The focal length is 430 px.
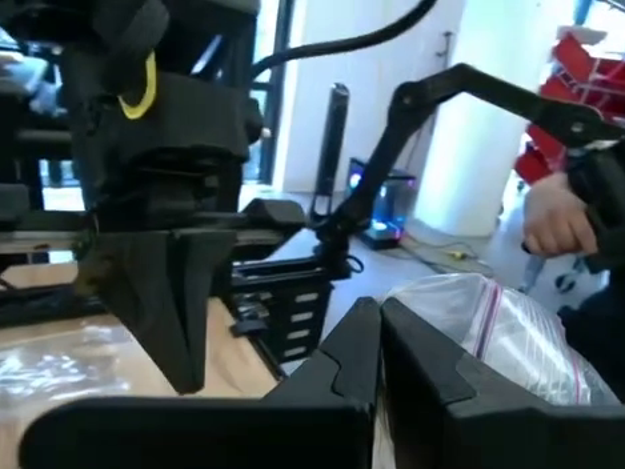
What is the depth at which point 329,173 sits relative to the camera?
305.1 cm

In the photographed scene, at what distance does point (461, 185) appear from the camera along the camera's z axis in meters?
3.189

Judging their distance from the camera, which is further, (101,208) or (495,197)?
(495,197)

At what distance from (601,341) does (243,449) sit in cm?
73.7

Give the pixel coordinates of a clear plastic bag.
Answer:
(508, 345)

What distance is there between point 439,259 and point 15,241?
278.7 cm

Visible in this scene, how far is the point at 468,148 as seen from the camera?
121.68 inches

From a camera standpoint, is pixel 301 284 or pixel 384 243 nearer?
pixel 301 284

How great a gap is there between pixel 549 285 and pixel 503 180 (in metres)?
1.064

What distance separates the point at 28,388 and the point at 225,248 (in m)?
0.429

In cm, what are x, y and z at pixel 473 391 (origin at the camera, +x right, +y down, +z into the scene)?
(2.2, 2.2, 5.8)

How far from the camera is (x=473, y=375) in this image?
63mm

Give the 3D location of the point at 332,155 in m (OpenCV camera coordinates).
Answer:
(0.141, -0.544, 2.978)

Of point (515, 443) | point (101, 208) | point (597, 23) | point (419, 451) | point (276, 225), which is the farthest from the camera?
point (597, 23)

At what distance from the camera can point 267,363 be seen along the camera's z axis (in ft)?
2.014

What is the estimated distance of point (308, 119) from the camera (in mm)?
3220

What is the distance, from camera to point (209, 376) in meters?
0.572

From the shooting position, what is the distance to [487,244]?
10.350ft
